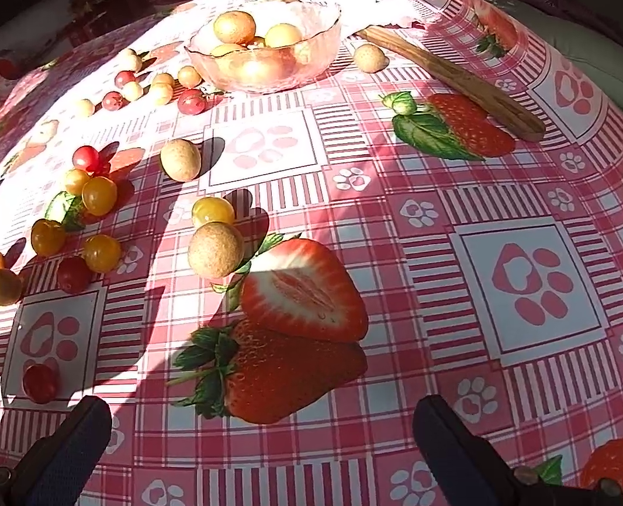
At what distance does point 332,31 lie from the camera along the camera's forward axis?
0.23m

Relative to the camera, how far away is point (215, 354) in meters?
0.14

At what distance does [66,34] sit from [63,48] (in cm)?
18.3

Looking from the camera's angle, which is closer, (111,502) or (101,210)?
(111,502)

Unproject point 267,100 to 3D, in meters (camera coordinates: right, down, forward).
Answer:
(-0.030, -0.117, 0.257)

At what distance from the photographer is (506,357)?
133mm

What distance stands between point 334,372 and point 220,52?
254 millimetres

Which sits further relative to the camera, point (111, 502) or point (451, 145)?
point (451, 145)

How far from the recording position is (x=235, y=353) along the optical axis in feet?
0.48

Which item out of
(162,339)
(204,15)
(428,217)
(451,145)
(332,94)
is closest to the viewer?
(162,339)

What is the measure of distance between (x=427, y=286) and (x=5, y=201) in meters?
0.35

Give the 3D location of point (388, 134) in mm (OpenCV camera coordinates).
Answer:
(51, -76, 218)

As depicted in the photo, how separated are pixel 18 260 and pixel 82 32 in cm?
321.0

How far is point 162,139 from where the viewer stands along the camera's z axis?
24.5 cm

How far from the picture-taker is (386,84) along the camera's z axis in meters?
0.26

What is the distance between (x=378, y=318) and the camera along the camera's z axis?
0.15 meters

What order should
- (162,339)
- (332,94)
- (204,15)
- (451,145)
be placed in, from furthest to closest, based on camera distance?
1. (204,15)
2. (332,94)
3. (451,145)
4. (162,339)

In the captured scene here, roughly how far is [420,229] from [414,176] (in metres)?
0.04

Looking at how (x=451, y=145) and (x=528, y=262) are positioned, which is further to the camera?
(x=451, y=145)

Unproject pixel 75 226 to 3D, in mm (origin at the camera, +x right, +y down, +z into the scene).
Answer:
(-156, -22, 204)

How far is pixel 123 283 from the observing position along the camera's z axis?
17.2 centimetres

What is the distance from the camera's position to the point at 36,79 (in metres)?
0.47

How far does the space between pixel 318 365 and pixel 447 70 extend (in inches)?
9.94
